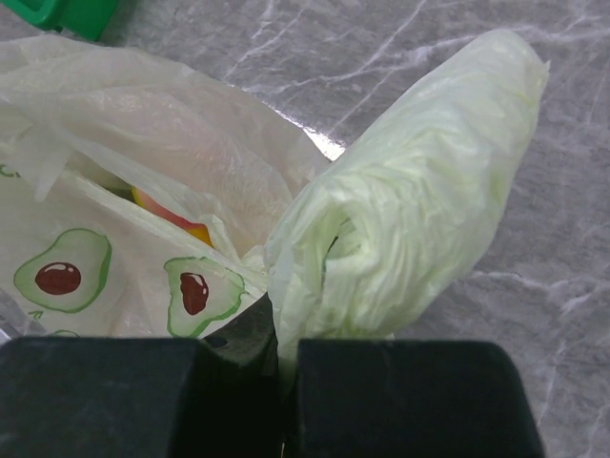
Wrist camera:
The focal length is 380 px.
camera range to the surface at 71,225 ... 0.212 meters
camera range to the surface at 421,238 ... 0.080 meters
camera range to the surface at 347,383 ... 0.032 meters
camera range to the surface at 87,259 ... 0.223 meters
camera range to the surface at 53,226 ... 0.209 meters
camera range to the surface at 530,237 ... 0.270 meters
